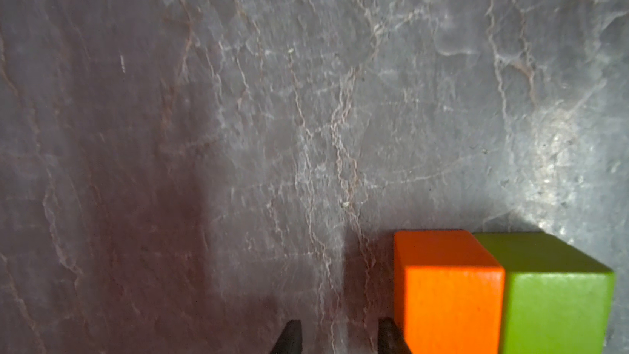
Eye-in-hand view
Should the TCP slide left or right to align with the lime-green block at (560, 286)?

Right

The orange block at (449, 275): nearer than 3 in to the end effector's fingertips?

Yes

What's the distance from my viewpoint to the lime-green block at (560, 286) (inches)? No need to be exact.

3 in

